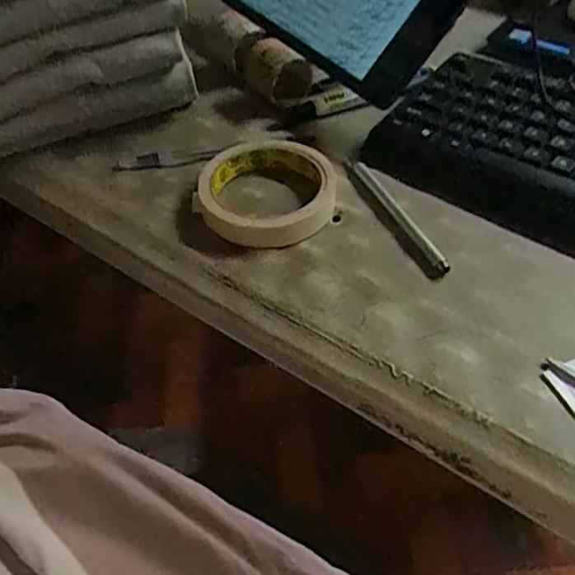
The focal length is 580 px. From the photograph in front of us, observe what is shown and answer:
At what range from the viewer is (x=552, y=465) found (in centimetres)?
27.8

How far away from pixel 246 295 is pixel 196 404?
0.880 metres

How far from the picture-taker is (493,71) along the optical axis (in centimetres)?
44.7

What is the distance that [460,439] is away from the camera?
295 millimetres

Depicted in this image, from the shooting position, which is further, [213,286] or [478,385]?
[213,286]

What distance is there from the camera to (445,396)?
0.300 metres

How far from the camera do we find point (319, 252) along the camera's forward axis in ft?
1.235

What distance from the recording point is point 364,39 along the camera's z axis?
43.4cm

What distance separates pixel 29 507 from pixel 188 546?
4.96 inches

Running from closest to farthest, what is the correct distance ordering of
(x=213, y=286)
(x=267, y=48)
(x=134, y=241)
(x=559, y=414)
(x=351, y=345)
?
(x=559, y=414) → (x=351, y=345) → (x=213, y=286) → (x=134, y=241) → (x=267, y=48)

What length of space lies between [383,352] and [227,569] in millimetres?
259

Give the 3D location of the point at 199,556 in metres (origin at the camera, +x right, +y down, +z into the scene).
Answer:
(-0.070, 0.215, 0.461)

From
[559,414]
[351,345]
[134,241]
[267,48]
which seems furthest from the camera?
[267,48]

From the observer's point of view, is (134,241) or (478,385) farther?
(134,241)

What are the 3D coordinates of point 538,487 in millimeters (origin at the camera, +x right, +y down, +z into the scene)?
(123, 98, 282)

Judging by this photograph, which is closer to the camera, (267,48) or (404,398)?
(404,398)

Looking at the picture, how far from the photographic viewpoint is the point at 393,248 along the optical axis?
14.50 inches

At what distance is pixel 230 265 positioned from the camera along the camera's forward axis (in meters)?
0.376

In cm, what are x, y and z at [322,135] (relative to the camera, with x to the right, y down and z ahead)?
(2.8, -12.2, 46.4)

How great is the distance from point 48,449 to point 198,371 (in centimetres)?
73.4

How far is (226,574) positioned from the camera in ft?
1.504

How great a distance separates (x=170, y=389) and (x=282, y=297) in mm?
946

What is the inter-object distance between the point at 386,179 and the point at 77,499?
0.345 metres
